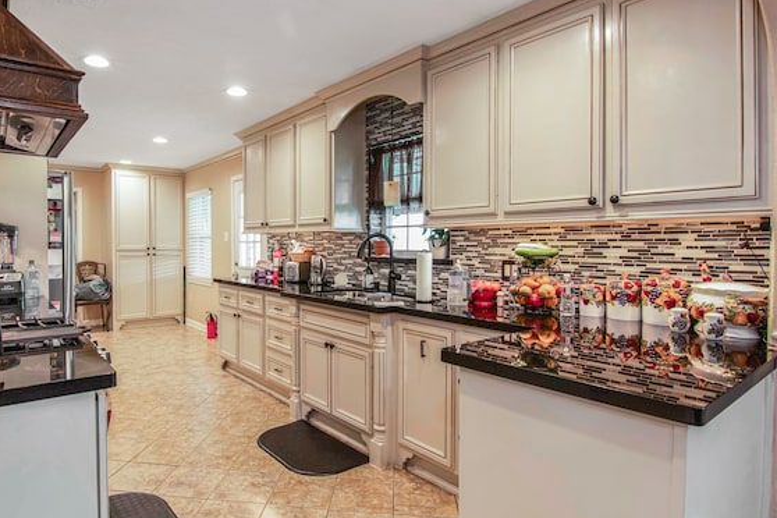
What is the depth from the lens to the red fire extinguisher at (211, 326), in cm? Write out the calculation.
Opposite edges: (211, 312), (212, 339)
True span across the view ≈ 35.0 cm
Apparent span = √((212 − 211)² + (339 − 312)²) = 27 px
Focal length ≈ 470 px
Distance = focal length × true span / apparent span = 470 × 35.0 / 27 = 609.3 cm
